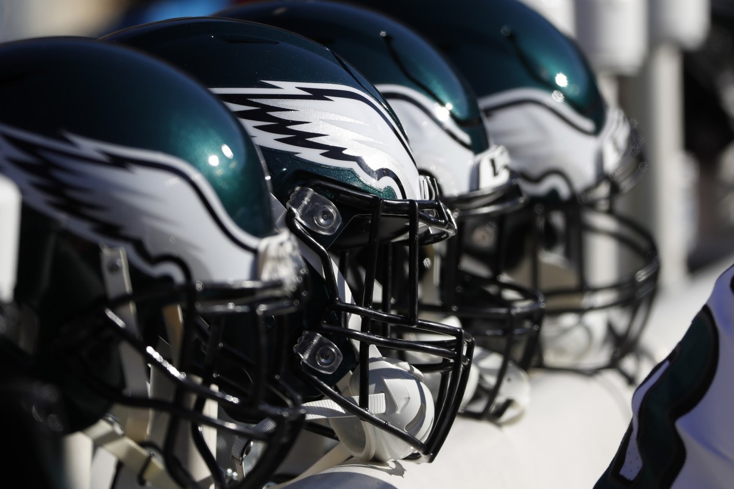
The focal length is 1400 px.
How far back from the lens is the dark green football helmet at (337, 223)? Approximately 90.2 centimeters.
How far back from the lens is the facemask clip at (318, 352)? Approximately 90.1 centimeters.
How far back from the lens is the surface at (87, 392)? Approximately 80.6 centimeters.
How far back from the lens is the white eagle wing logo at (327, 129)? Approximately 90.9 centimeters.
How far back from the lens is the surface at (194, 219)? Approximately 79.7 centimeters.
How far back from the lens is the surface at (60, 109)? Approximately 78.7 centimeters.
